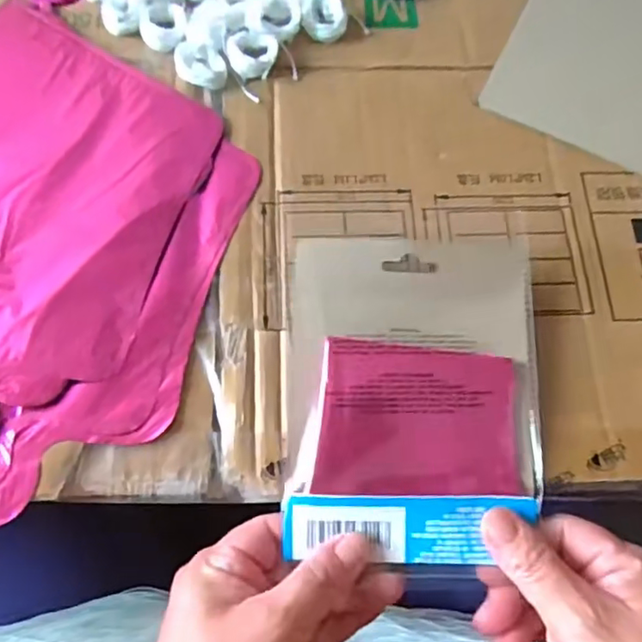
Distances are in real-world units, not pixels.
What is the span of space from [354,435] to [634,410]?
0.142 meters

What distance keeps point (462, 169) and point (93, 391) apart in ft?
0.756

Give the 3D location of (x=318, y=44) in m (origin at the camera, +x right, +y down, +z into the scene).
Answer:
(-0.001, -0.171, 0.368)

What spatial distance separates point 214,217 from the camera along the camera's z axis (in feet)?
1.051

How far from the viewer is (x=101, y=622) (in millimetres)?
393

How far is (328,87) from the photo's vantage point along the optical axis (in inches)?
13.97

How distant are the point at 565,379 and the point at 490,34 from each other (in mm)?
221

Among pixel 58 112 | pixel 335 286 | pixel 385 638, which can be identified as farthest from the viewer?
pixel 385 638

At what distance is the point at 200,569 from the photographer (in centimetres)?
25.3

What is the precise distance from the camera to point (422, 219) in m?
0.326

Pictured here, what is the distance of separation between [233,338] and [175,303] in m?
0.035

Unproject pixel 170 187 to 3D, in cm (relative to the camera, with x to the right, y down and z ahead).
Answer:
(-8.1, -7.2, 32.1)

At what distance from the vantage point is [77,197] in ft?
1.036

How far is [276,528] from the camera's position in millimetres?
272

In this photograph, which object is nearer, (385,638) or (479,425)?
(479,425)

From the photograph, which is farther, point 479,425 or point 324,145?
point 324,145

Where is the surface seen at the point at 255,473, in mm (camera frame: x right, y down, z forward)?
(-31, 71, 278)

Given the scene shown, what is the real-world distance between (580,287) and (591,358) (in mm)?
39

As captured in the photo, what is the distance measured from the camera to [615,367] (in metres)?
0.300

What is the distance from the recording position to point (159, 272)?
0.305 meters

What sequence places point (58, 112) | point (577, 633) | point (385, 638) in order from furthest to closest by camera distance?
point (385, 638) > point (58, 112) > point (577, 633)

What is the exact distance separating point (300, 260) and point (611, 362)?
16.7cm

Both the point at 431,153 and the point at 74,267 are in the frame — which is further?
the point at 431,153
